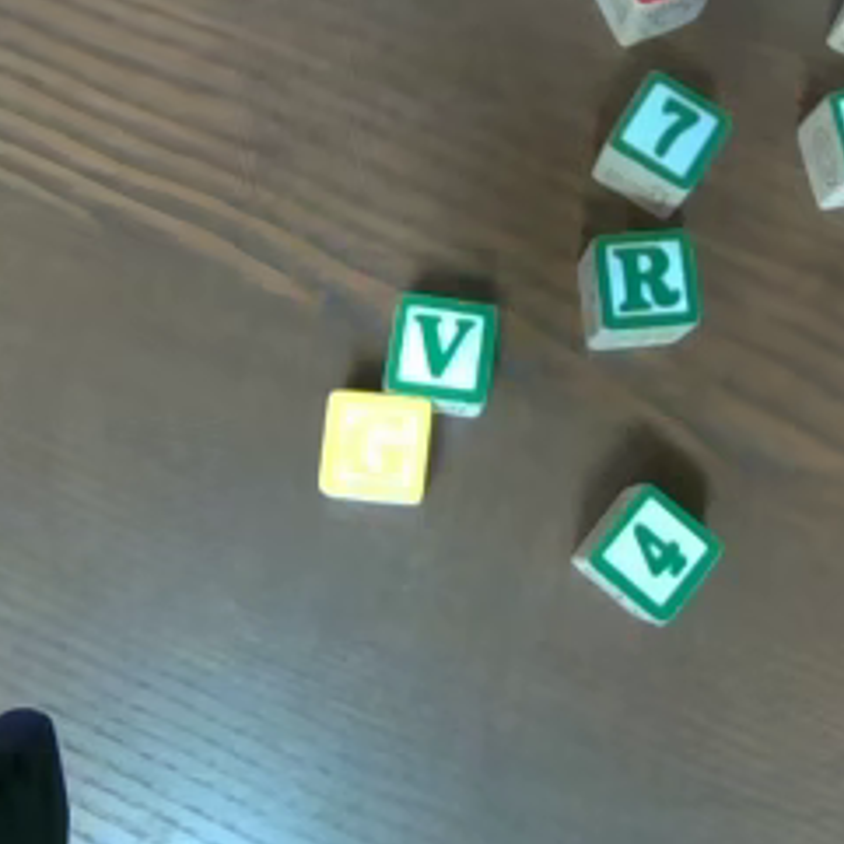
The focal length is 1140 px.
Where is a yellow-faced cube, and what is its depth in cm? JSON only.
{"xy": [376, 422], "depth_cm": 33.2}
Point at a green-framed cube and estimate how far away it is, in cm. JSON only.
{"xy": [439, 369], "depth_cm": 33.5}
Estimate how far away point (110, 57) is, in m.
0.38
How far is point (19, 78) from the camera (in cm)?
37.4
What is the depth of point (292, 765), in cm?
34.5
